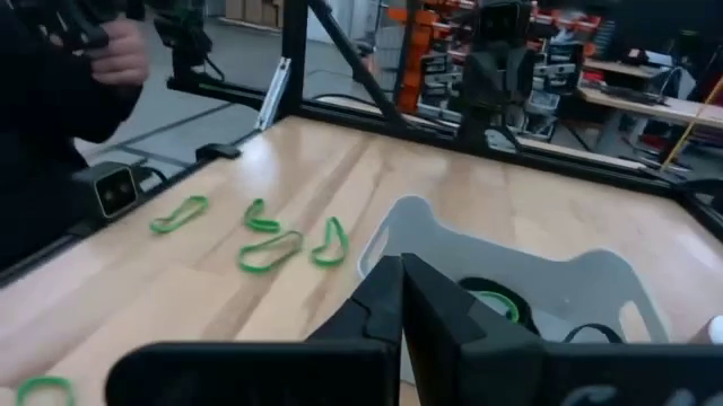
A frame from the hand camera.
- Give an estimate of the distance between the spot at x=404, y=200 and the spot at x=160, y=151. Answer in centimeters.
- 242.8 cm
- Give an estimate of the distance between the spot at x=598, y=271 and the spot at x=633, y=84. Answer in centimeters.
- 350.5 cm
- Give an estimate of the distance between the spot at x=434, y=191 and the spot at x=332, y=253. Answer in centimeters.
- 21.2 cm
